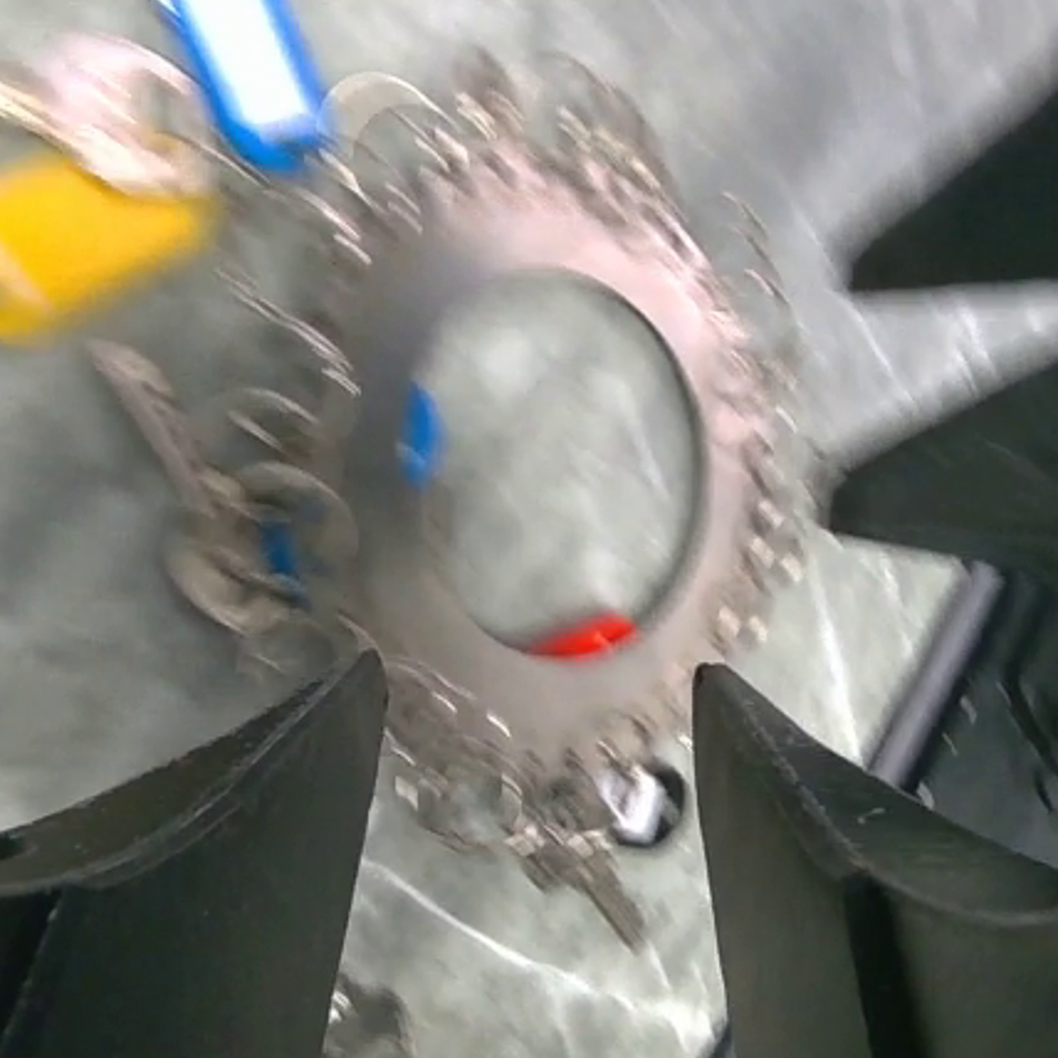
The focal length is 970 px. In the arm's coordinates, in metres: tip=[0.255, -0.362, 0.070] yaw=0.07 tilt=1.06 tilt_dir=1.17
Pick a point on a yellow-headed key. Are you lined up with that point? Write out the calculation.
Yellow-headed key: at (40, 243)
Going straight down, the gripper lands at: (366, 653)
Gap right in the image ≈ -0.060 m
Gap up in the image ≈ 0.067 m
Image right, in the arm's axes = (cos(yaw), sin(yaw)) = (cos(0.07), sin(0.07)) = (0.998, 0.070)
Image up, in the arm's axes = (-sin(yaw), cos(yaw)) = (-0.070, 0.998)
Move = gap right * image right + gap up * image up = -0.060 * (0.998, 0.070) + 0.067 * (-0.070, 0.998) = (-0.065, 0.063) m
New position = tip + move = (0.255, -0.362) + (-0.065, 0.063) = (0.190, -0.299) m
Length of the move = sqrt((-0.065)^2 + 0.063^2) = 0.091 m
Lined up (within 0.02 m)? 0.091 >= 0.02, so no
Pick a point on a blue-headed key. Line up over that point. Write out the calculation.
Blue-headed key: at (233, 16)
Going straight down, the gripper lands at: (366, 653)
Gap right in the image ≈ -0.031 m
Gap up in the image ≈ 0.114 m
Image right, in the arm's axes = (cos(yaw), sin(yaw)) = (cos(0.07), sin(0.07)) = (0.998, 0.070)
Image up, in the arm's axes = (-sin(yaw), cos(yaw)) = (-0.070, 0.998)
Move = gap right * image right + gap up * image up = -0.031 * (0.998, 0.070) + 0.114 * (-0.070, 0.998) = (-0.039, 0.112) m
New position = tip + move = (0.255, -0.362) + (-0.039, 0.112) = (0.216, -0.250) m
Length of the move = sqrt((-0.039)^2 + 0.112^2) = 0.119 m
Lined up already (within 0.02 m)? 0.119 >= 0.02, so no
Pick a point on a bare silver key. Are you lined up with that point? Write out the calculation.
Bare silver key: at (90, 95)
Going straight down, the gripper lands at: (366, 653)
Gap right in the image ≈ -0.054 m
Gap up in the image ≈ 0.094 m
Image right, in the arm's axes = (cos(yaw), sin(yaw)) = (cos(0.07), sin(0.07)) = (0.998, 0.070)
Image up, in the arm's axes = (-sin(yaw), cos(yaw)) = (-0.070, 0.998)
Move = gap right * image right + gap up * image up = -0.054 * (0.998, 0.070) + 0.094 * (-0.070, 0.998) = (-0.060, 0.090) m
New position = tip + move = (0.255, -0.362) + (-0.060, 0.090) = (0.195, -0.272) m
Length of the move = sqrt((-0.060)^2 + 0.090^2) = 0.108 m
Lined up (within 0.02 m)? 0.108 >= 0.02, so no
